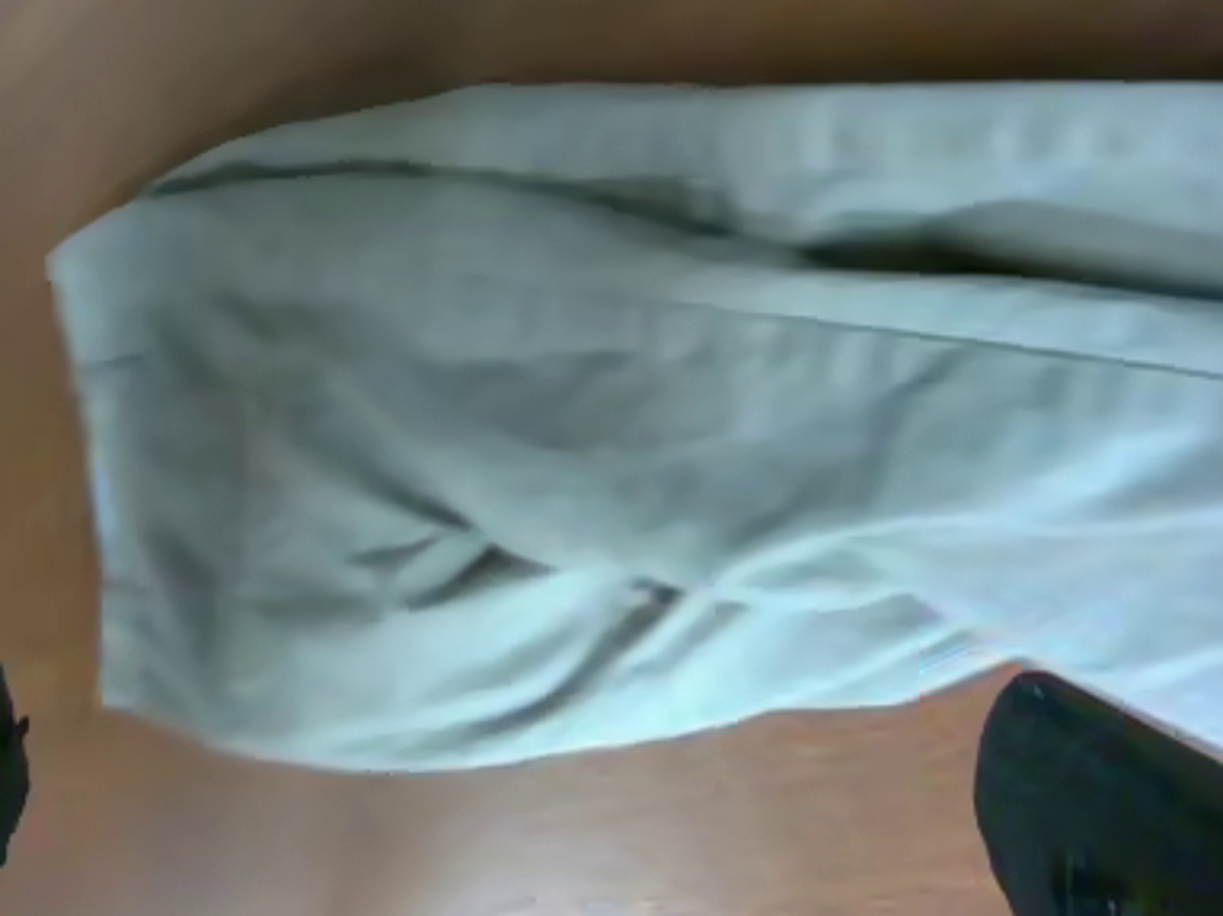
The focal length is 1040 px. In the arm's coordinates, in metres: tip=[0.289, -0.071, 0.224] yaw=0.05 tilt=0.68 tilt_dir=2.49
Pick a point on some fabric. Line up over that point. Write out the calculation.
Fabric: pixel (662, 410)
Going straight down, the gripper lands at: (937, 463)
Offset right in the image ≈ -0.083 m
Offset up in the image ≈ 0.011 m
Image right, in the arm's axes = (cos(yaw), sin(yaw)) = (cos(0.05), sin(0.05)) = (0.999, 0.050)
Image up, in the arm's axes = (-sin(yaw), cos(yaw)) = (-0.050, 0.999)
Move = offset right × image right + offset up × image up = -0.083 × (0.999, 0.050) + 0.011 × (-0.050, 0.999) = (-0.083, 0.007) m
Target = tip + move = (0.289, -0.071) + (-0.083, 0.007) = (0.206, -0.064) m
Length of the move = √((-0.083)² + 0.007²) = 0.083 m
Lined up already (within 0.02 m)? 0.083 ≥ 0.02, so no
